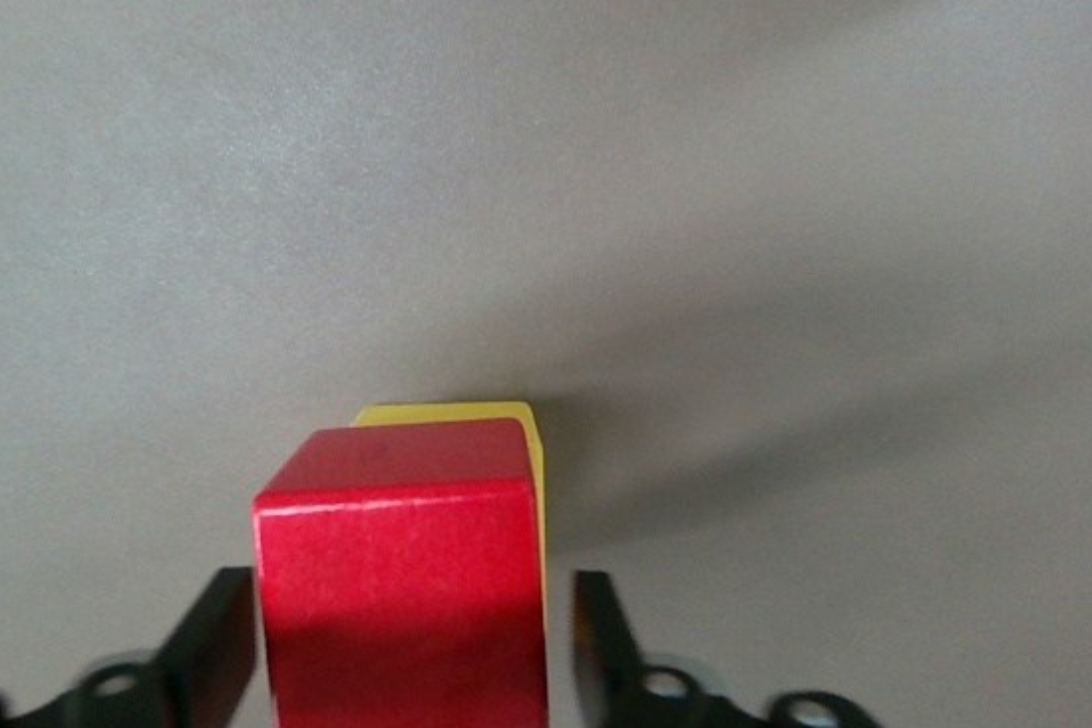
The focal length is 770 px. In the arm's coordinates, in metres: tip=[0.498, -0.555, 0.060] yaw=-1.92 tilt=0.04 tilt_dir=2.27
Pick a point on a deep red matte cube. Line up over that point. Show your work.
Deep red matte cube: at (396, 532)
Spot straight below the gripper: (413, 604)
Error right in the image ≈ 0.000 m
Error up in the image ≈ 0.029 m
Image right, in the arm's axes = (cos(yaw), sin(yaw)) = (cos(-1.92), sin(-1.92)) = (-0.342, -0.940)
Image up, in the arm's axes = (-sin(yaw), cos(yaw)) = (0.940, -0.342)
Move = error right × image right + error up × image up = 0.000 × (-0.342, -0.940) + 0.029 × (0.940, -0.342) = (0.027, -0.010) m
New position = tip + move = (0.498, -0.555) + (0.027, -0.010) = (0.525, -0.565) m
Distance to move = √(0.027² + (-0.010)²) = 0.029 m
Lined up before the move (within 0.02 m)? 0.029 ≥ 0.02, so no
